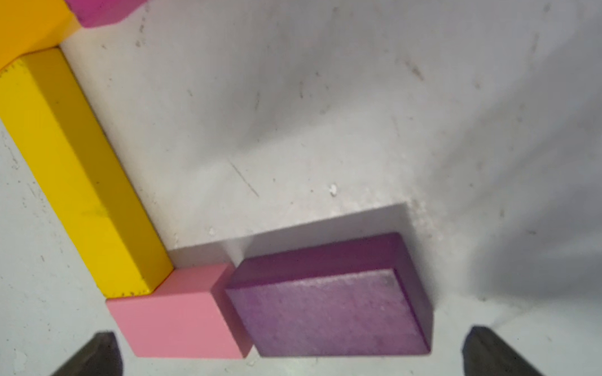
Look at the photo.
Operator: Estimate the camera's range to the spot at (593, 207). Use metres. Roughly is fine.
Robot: 0.09 metres.
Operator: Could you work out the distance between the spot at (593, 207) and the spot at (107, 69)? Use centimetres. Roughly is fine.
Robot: 14 centimetres.
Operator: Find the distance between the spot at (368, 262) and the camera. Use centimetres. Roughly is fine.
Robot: 11 centimetres.
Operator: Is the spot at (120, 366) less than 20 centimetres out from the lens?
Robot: Yes.
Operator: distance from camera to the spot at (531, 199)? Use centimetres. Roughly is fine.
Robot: 10 centimetres.
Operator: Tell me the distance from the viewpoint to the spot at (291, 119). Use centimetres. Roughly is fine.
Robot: 11 centimetres.
